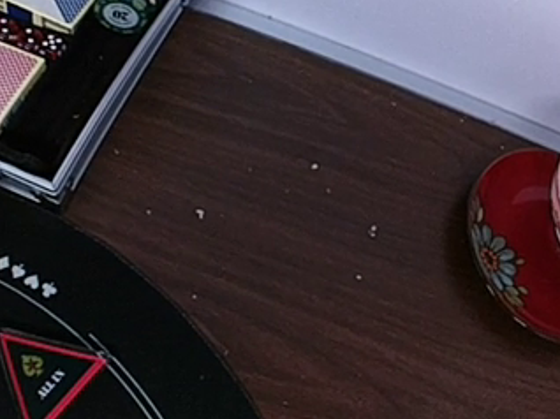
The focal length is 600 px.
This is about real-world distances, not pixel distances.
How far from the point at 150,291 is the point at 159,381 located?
52mm

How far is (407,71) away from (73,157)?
0.276 m

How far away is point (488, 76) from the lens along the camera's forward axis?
0.464 meters

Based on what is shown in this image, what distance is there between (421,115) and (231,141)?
0.151 meters

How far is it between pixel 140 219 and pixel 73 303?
0.221 ft

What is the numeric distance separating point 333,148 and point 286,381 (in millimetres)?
166

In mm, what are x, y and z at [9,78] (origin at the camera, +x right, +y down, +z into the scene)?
(-179, -81, 359)

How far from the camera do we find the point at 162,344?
1.073 feet

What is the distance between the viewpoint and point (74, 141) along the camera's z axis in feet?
1.139

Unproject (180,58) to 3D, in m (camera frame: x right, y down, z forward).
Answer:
(-0.074, -0.108, 0.424)

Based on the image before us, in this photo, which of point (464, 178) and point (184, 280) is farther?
point (464, 178)

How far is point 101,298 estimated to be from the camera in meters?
0.332

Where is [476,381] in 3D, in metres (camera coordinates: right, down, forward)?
(0.121, 0.111, 0.354)

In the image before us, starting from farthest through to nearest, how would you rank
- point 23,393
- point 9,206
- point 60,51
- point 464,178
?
point 464,178, point 60,51, point 9,206, point 23,393

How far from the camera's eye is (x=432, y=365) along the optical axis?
354 millimetres

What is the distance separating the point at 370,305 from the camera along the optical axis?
0.366 m

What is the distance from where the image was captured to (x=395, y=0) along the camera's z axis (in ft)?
1.411

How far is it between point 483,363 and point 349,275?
0.104 meters

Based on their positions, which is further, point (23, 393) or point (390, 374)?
point (390, 374)

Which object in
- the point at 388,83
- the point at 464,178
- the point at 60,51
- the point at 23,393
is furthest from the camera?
the point at 388,83

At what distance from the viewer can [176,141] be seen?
391 mm

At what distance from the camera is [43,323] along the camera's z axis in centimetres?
31.8

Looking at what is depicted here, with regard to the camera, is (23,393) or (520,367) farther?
(520,367)
